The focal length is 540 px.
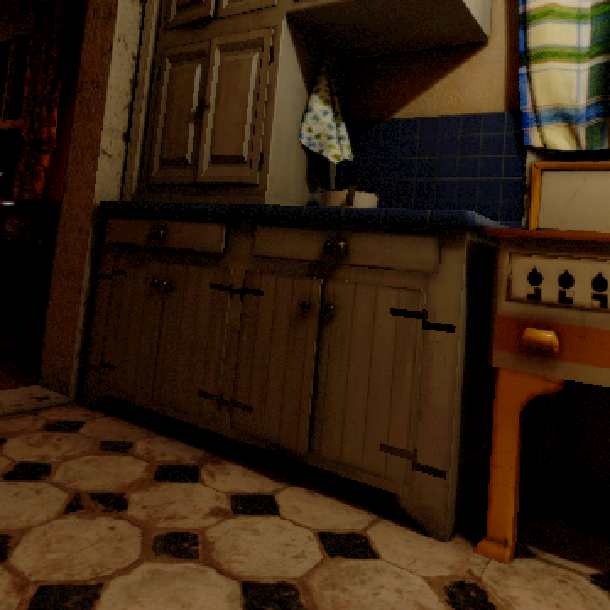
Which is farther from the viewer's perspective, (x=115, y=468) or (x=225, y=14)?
(x=225, y=14)

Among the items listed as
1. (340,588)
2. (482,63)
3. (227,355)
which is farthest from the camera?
(482,63)

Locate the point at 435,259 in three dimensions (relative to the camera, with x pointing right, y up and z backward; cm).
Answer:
(34, 13, -141)

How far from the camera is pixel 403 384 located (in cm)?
148

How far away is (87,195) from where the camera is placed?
2170 millimetres

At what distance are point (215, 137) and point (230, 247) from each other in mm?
499

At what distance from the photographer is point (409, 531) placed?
1.48m

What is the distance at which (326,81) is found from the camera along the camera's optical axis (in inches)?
80.1

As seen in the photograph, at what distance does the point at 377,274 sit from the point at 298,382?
1.30 feet

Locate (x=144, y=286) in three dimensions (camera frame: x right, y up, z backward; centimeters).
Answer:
(-60, 8, -201)

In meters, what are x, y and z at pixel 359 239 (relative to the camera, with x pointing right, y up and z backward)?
(0.15, 0.20, -1.52)

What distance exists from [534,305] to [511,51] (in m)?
1.13

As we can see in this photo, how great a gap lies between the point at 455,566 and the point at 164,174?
1.67 m

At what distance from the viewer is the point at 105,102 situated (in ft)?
6.93

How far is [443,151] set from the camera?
202 centimetres

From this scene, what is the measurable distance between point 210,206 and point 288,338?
0.53 meters

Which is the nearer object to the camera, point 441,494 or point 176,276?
point 441,494

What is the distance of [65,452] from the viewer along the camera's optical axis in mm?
1748

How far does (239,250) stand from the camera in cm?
177

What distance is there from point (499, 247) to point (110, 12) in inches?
73.1

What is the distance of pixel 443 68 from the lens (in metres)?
2.04

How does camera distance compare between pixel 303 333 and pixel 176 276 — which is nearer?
pixel 303 333

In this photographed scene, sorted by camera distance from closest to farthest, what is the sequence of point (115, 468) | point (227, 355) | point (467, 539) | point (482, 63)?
point (467, 539)
point (115, 468)
point (227, 355)
point (482, 63)
